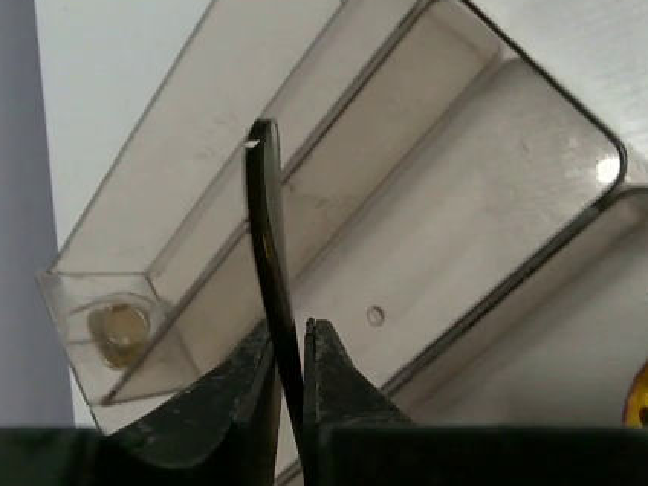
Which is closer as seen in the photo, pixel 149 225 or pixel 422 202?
pixel 422 202

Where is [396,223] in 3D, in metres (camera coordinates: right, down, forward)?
(0.030, -0.008, 0.251)

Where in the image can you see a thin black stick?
(266, 213)

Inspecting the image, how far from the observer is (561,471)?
33 mm

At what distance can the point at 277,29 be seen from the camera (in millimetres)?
270

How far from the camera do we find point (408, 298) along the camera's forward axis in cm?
24.7

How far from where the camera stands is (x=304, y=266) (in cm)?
27.8

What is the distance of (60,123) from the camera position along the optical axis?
1.360ft

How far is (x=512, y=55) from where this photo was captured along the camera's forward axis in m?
0.223

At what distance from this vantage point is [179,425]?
0.261ft

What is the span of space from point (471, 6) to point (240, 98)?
0.454 ft

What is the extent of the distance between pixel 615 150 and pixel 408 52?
77 millimetres

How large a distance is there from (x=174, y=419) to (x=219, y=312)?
22.9 centimetres

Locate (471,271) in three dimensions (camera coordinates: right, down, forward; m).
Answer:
(0.056, 0.011, 0.231)

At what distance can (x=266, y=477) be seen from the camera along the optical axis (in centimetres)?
10.3

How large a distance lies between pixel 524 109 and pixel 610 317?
8.0 centimetres

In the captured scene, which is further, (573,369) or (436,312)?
(436,312)

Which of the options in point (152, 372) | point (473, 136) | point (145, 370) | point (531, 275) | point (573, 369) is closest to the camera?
point (531, 275)
